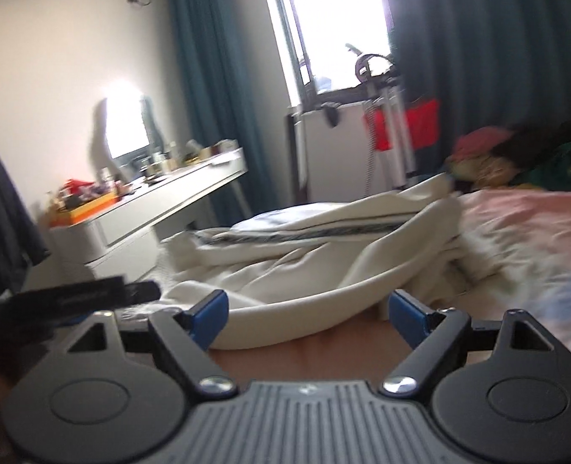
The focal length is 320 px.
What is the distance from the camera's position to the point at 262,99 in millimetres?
2046

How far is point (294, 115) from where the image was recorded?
116.8 cm

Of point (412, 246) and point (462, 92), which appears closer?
point (412, 246)

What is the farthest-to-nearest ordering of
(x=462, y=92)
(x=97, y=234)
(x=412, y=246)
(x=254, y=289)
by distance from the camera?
(x=462, y=92) → (x=97, y=234) → (x=254, y=289) → (x=412, y=246)

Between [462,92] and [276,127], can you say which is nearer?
[462,92]

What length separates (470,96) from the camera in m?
1.321

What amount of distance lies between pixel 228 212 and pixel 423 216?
1746 millimetres

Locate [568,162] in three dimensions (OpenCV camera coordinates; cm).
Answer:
(111.8, -27.3, 86.0)

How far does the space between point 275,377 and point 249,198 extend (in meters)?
1.841

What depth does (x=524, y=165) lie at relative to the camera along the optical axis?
1.003 metres

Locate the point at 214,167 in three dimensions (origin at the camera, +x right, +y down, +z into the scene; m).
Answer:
(-0.409, -0.363, 1.751)

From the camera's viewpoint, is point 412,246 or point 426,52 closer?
point 412,246

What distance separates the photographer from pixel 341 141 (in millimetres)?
1889

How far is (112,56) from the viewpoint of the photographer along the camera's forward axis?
1644mm

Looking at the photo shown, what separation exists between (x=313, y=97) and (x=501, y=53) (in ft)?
3.927

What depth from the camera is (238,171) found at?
1.936 metres

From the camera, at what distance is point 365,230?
1.677 feet

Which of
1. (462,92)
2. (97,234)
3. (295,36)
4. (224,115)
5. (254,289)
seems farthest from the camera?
(224,115)

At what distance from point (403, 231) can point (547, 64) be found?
153.0 centimetres

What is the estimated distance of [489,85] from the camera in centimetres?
124.1

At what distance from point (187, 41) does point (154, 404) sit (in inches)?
102.29

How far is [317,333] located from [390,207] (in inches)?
9.58

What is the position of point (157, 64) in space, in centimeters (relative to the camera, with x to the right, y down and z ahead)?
(-98.5, -123.9, 199.8)
